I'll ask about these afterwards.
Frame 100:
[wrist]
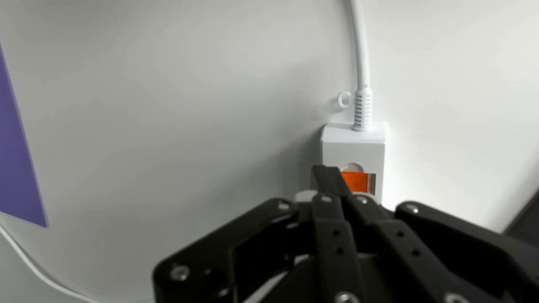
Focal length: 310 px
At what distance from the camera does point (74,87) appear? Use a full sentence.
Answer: Point (74,87) sits 32.4 centimeters from the camera.
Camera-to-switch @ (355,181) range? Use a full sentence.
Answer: Along the camera's viewing axis, the switch @ (355,181) is 24.0 centimeters out.
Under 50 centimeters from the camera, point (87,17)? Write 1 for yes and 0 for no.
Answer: 1
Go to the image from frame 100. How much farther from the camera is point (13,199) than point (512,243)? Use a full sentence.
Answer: The range offset of point (13,199) beyond point (512,243) is 33.6 centimeters.
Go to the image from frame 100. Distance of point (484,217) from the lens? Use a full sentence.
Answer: Point (484,217) lies at roughly 26.5 centimeters from the camera.
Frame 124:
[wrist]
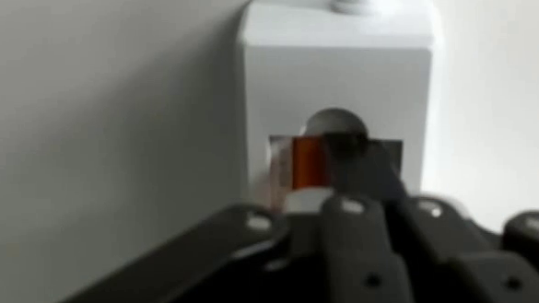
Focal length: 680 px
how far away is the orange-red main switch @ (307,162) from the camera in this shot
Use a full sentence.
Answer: The z-distance from the camera to the orange-red main switch @ (307,162) is 17.3 centimeters.
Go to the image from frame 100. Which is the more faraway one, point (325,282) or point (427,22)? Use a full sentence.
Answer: Of the pair point (325,282) and point (427,22), the one farther out is point (427,22).
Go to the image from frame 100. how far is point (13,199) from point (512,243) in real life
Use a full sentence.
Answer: From point (512,243) to point (13,199) it is 55.7 centimeters.
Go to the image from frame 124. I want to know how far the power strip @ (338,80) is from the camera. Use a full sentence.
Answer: The image puts the power strip @ (338,80) at a depth of 16.4 centimeters.
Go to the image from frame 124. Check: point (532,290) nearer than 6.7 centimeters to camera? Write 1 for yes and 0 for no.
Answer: 0
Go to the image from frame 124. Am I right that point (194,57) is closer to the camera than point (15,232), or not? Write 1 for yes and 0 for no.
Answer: 1
